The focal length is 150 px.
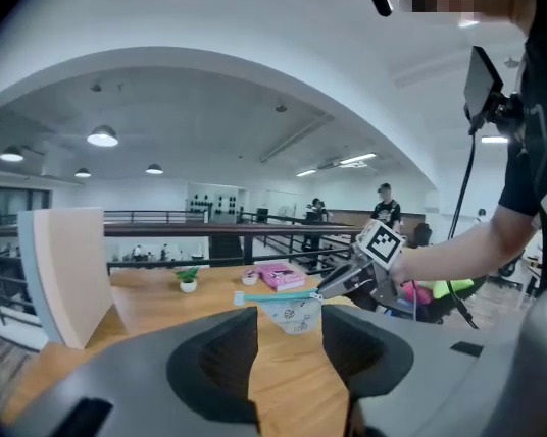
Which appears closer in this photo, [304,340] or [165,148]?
[304,340]

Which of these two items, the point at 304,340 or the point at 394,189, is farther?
the point at 394,189

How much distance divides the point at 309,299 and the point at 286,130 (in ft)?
15.374

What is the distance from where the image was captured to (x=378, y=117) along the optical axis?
143.7 cm

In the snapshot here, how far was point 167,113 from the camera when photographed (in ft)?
10.207

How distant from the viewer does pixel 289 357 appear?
28.1 cm

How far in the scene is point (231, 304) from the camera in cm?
49.8

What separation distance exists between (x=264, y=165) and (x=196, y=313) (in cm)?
626.6

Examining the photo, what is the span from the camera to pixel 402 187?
3.898 metres

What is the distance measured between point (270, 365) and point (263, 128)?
4788 millimetres

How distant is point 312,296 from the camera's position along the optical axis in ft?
0.915

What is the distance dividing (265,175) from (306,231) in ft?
17.657

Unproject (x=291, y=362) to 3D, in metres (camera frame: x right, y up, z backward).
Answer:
(0.035, -0.328, -0.266)

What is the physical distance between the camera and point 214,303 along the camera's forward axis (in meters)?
0.492

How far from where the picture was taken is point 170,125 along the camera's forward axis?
12.097 ft

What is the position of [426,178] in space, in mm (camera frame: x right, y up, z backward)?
(3292, 957, -2442)

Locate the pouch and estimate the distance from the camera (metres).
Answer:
(292, 312), 0.297 metres

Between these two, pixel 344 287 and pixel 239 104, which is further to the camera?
pixel 239 104
